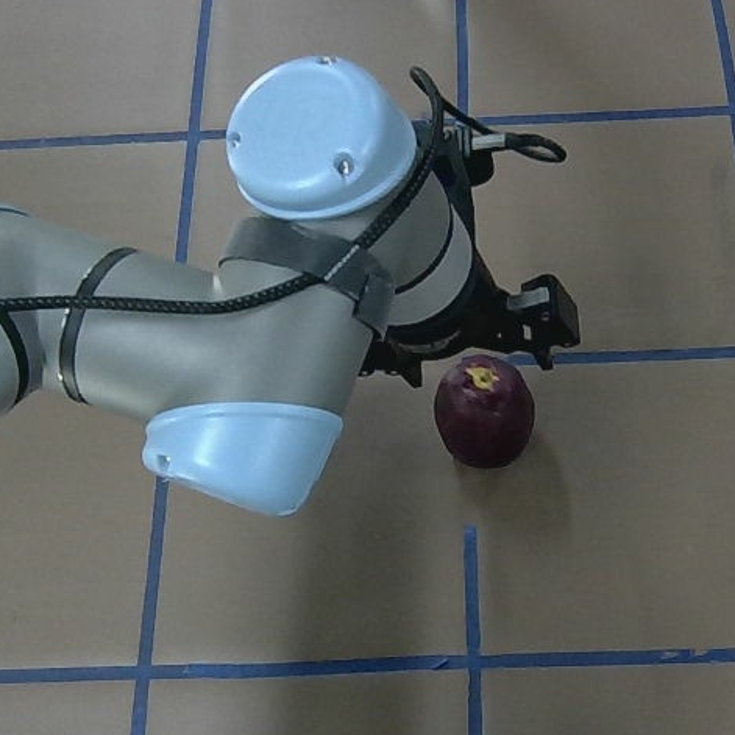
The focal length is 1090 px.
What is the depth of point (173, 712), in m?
0.78
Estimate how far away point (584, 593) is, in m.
0.80
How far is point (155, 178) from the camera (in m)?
0.98
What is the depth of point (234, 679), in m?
0.79
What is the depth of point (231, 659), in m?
0.80
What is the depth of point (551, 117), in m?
0.98
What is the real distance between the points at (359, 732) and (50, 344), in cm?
41.6
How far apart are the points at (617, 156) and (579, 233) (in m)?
0.08
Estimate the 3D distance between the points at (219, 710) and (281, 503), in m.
0.38
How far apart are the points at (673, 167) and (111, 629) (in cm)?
59.7
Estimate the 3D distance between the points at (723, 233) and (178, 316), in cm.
58.7
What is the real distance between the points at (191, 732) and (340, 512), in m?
0.19
